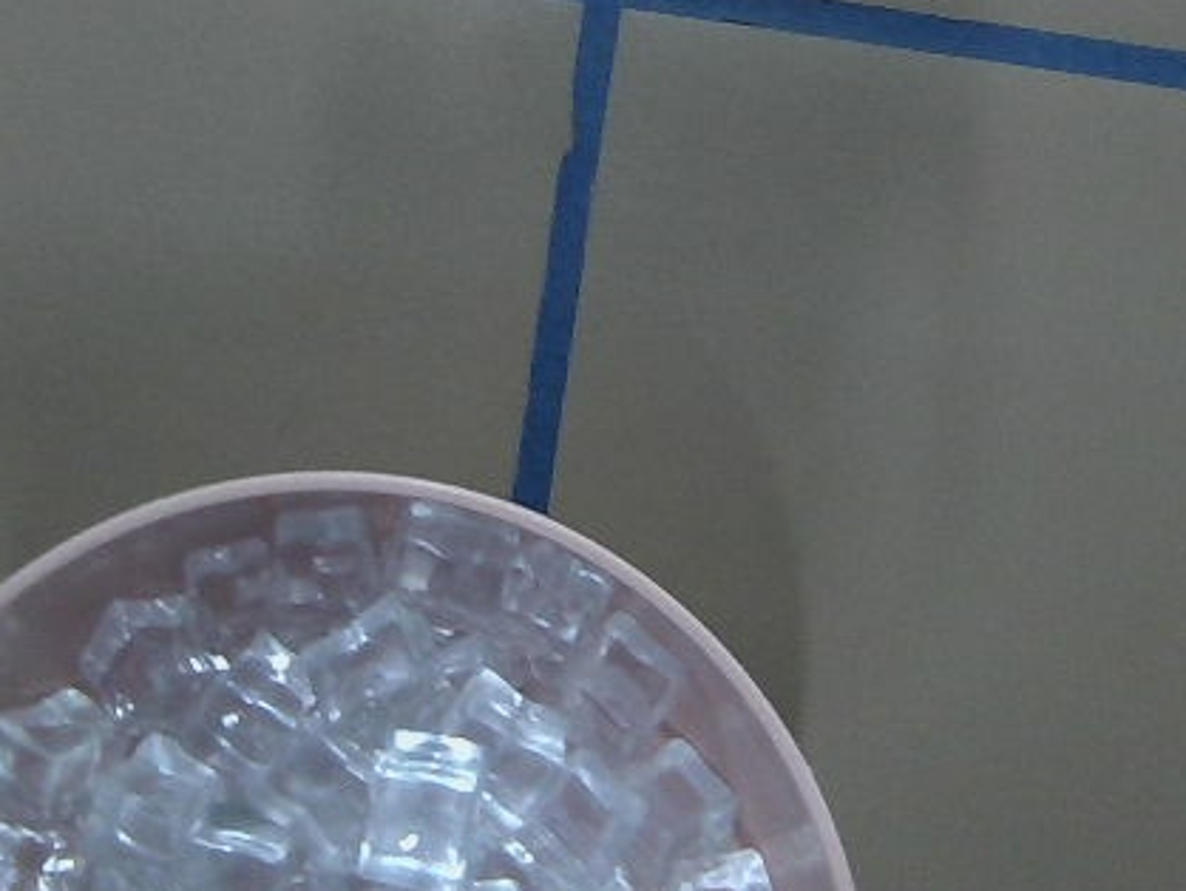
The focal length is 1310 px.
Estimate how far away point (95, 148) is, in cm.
34.6
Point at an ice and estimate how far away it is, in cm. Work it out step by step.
Pixel: (41, 759)
Opposite edges: (17, 816), (65, 692)
Size in pixels = sqrt((65 - 17)**2 + (816 - 692)**2) = 133 px
Physical size ~ 2.8 cm
Distance from the camera = focal length * physical size / size in pixels = 1310 * 2.8 / 133 = 27.6 cm
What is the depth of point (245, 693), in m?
0.29
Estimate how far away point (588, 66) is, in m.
0.35
